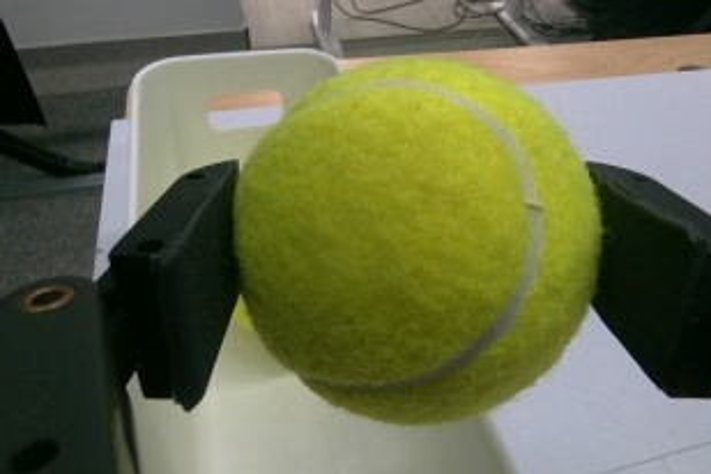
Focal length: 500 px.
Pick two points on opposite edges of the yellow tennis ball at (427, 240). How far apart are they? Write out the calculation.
Real size: about 6.9 cm
Opposite edges: (235, 240), (601, 240)
Apparent size = 601 - 235 = 366 px
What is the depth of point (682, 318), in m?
0.079
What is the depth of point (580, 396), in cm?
24.3
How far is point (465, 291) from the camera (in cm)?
7.9
